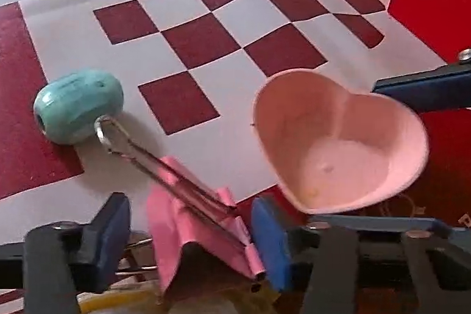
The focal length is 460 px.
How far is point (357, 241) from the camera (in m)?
0.09
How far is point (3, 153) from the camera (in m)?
0.18
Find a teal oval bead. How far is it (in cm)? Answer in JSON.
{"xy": [69, 105], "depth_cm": 17.9}
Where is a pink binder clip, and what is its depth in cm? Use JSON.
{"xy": [204, 248], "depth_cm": 12.2}
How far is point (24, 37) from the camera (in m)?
0.23
